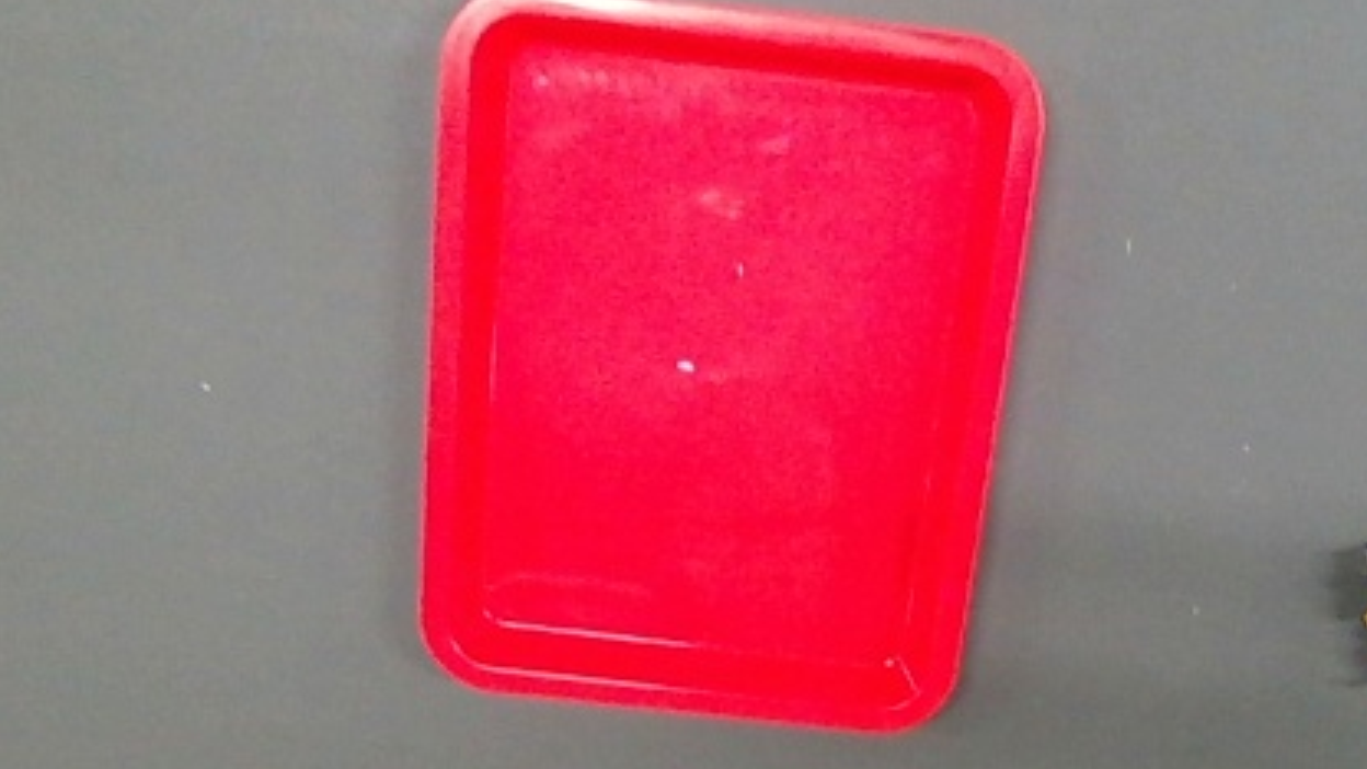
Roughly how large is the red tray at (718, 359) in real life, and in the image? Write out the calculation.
Physical size ≈ 33.2 cm
Edges: (673, 706), (753, 8)
Size in the image = √((753 − 673)² + (706 − 8)²) = 703 px
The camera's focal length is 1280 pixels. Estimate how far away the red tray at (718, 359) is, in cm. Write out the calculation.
Depth = focal length × physical size ÷ size in the image = 1280 × 33.2 ÷ 703 = 60.4 cm
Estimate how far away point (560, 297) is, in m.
0.602
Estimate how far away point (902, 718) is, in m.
0.638
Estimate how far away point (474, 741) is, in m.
0.666
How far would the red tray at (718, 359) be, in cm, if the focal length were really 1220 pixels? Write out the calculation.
Depth = focal length × physical size ÷ size in the image = 1220 × 33.2 ÷ 703 = 57.6 cm
